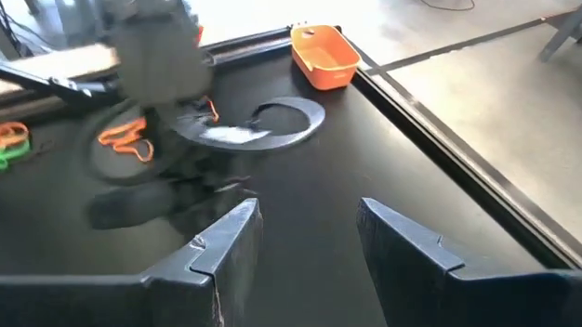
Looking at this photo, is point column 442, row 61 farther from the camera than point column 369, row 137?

Yes.

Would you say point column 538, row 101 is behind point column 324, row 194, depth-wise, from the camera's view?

Yes.

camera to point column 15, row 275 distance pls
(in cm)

35.9 cm.

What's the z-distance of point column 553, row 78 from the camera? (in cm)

226.6 cm.

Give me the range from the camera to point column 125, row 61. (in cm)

19.8 cm.

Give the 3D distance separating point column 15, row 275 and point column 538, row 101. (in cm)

273.1 cm.

